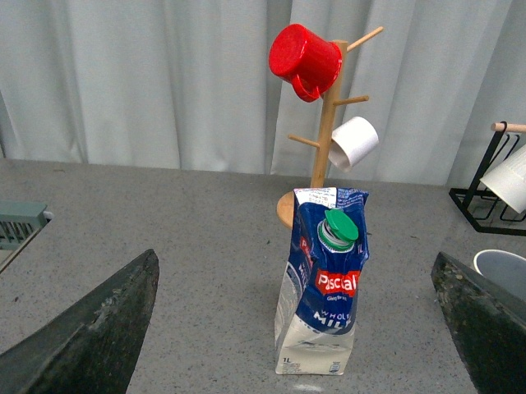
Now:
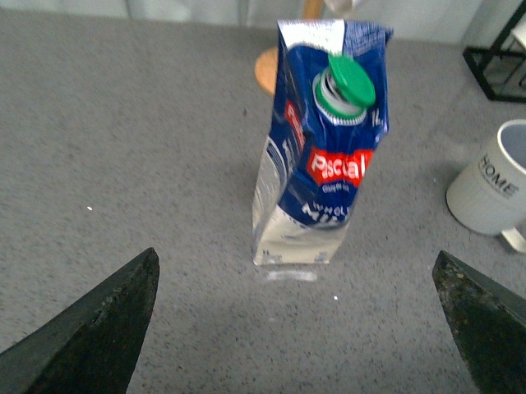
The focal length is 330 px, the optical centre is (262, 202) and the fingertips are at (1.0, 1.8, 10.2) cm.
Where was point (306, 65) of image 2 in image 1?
[312, 215]
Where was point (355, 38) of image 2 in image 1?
[344, 199]
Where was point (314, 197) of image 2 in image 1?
[321, 305]
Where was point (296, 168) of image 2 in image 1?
[308, 284]
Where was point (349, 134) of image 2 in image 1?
[343, 259]
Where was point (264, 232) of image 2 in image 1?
[284, 340]
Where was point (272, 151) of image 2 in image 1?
[291, 272]
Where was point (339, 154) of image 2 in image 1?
[337, 274]
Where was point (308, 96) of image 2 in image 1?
[314, 235]
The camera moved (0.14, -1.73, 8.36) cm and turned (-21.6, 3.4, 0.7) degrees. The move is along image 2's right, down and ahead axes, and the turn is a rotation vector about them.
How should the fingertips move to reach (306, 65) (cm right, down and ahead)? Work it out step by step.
In image 1: (312, 215)
Lens distortion: small, but there's too little parallax to triangulate reliably
Depth ≈ 17.4 cm
Right of the camera = (x - centre x) · depth / focal length = (306 - 262) · 17.4 / 330 = 2.3 cm
Down from the camera = (y - centre y) · depth / focal length = (65 - 202) · 17.4 / 330 = -7.2 cm
From the fingertips = (right, down, depth) - fingertips = (2.3, -7.2, 17.4) - (1.0, 1.8, 10.2) = (1.3, -9.0, 7.2) cm
Between the fingers? no
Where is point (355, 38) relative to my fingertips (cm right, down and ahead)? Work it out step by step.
In image 1: (344, 199)
Lens distortion: small
Corrected for the turn = (344, 199) rotated by (21.6, -3.4, -0.7) degrees = (328, 68)
Parallax in y = 68 - 38 = 30 px
Pixels from centre = 68 - 202 = -134 px
Depth = (focal length · move down - pixels from centre · move ahead) / parallax = (330 · (-1.73) - (-134) · 8.36) / 30 = (-570.9 - (-1120.24)) / 30 = 549.34 / 30 = 18.3 cm
Right of the camera = (x - centre x) · depth / focal length = (355 - 262) · 18.3 / 330 = 5.2 cm
Down from the camera = (y - centre y) · depth / focal length = (38 - 202) · 18.3 / 330 = -9.1 cm
From the fingertips = (right, down, depth) - fingertips = (5.2, -9.1, 18.3) - (1.0, 1.8, 10.2) = (4.2, -10.9, 8.1) cm
Between the fingers? no
